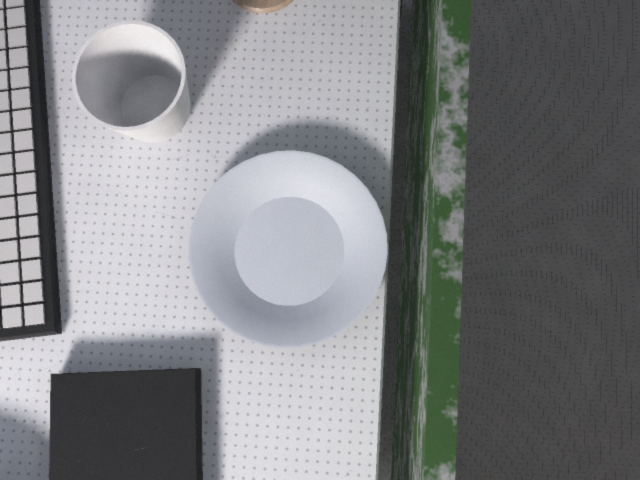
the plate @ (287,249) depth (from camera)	0.729 m
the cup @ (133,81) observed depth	0.760 m
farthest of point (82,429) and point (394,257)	point (394,257)
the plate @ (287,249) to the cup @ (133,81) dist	0.204 m
